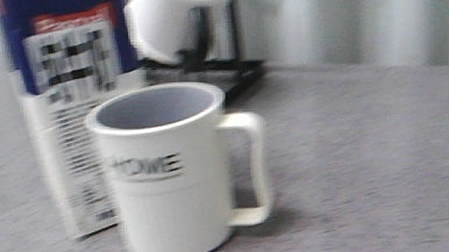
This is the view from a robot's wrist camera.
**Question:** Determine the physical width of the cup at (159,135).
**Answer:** 10.0 centimetres

